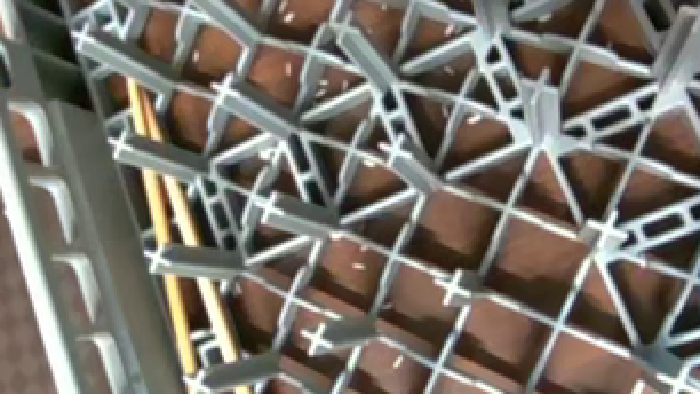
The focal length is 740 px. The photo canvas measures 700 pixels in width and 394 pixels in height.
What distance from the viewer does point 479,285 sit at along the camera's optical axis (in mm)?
335

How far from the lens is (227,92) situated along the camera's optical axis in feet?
1.178

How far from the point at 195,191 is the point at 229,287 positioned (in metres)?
0.053

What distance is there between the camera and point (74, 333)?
305mm

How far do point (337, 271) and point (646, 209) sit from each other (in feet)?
0.448

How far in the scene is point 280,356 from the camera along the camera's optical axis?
360 millimetres

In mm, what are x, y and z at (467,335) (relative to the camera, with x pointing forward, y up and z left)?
(345, -63, -52)

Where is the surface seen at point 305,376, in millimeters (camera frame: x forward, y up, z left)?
(355, -87, 22)

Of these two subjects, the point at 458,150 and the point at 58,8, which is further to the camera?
the point at 58,8

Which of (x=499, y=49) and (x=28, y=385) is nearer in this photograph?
(x=499, y=49)

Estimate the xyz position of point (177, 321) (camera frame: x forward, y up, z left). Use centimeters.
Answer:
(36.3, -6.3, 8.7)

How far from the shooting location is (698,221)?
12.51 inches

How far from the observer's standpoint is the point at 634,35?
33.8cm

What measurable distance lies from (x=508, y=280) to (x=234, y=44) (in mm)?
182

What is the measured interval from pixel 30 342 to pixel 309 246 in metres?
0.181

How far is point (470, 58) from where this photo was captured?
13.94 inches

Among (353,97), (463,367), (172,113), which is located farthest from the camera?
(172,113)

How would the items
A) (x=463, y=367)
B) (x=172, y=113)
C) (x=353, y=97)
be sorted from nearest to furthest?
(x=463, y=367)
(x=353, y=97)
(x=172, y=113)

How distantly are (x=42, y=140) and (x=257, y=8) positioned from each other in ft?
0.427

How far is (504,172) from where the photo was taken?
13.61 inches

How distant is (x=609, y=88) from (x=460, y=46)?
66mm

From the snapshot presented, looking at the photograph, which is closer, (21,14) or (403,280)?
(403,280)

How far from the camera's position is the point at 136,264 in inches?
14.52
